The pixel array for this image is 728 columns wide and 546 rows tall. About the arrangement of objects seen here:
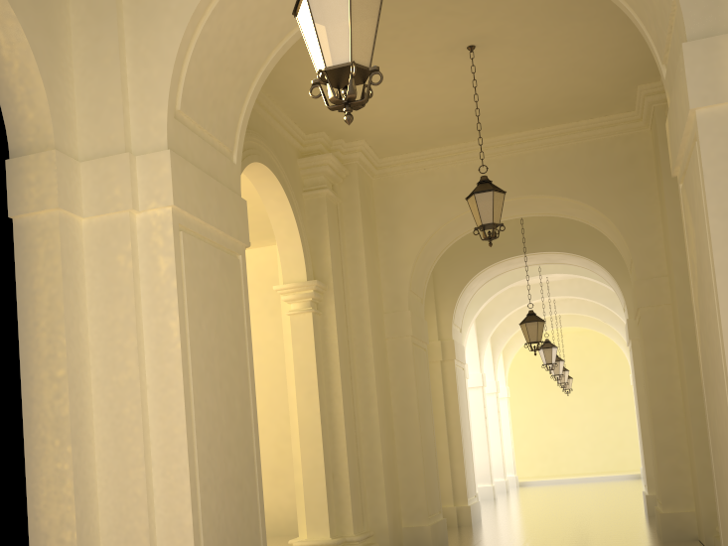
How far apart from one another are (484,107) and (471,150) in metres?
1.46

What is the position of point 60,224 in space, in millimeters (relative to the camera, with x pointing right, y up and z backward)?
(-2197, 348, -6273)

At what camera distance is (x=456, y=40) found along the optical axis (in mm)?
11176

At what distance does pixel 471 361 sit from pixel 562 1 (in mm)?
18224

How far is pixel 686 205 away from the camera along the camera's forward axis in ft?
21.5

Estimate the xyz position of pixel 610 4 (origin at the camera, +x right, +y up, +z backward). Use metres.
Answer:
(2.83, 3.06, -10.73)

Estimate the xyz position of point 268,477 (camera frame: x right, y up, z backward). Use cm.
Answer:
(-217, -467, -1942)

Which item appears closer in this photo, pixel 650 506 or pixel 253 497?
pixel 253 497

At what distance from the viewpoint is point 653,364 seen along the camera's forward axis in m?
13.5

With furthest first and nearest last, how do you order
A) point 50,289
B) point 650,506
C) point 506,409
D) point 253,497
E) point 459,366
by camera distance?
1. point 506,409
2. point 459,366
3. point 650,506
4. point 253,497
5. point 50,289

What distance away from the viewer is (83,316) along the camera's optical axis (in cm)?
637

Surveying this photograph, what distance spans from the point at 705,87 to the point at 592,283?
22.3 m

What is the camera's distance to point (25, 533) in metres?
5.86

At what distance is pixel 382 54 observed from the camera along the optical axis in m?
11.3

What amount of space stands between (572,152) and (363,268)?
3.83 meters

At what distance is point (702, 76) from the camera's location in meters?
5.64

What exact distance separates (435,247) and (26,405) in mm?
10209

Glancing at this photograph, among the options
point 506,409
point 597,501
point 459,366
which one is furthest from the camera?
point 506,409

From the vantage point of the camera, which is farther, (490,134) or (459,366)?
(459,366)

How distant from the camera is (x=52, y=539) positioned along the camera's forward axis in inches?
230

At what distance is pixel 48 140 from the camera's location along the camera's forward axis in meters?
6.41

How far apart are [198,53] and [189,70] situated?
17 centimetres

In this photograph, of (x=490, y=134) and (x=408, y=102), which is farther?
(x=490, y=134)
